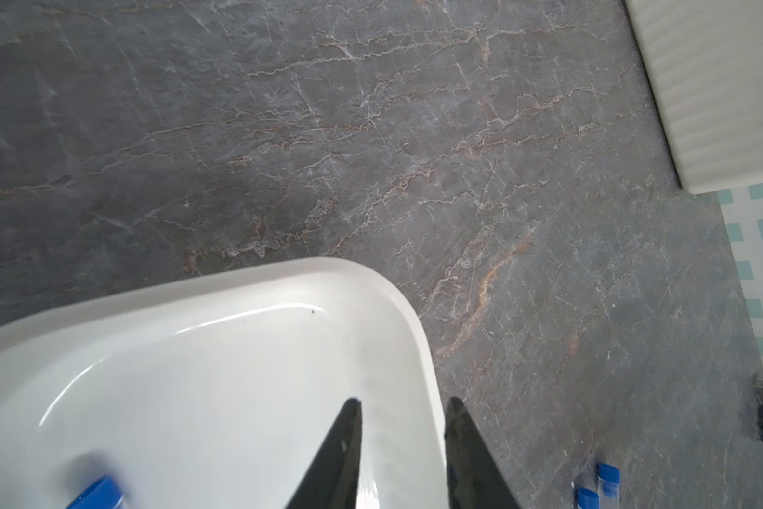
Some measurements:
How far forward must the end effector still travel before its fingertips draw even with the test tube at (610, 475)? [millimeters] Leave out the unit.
96
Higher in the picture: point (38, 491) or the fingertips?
the fingertips
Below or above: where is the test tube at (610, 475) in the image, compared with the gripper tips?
below
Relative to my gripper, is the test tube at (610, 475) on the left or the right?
right
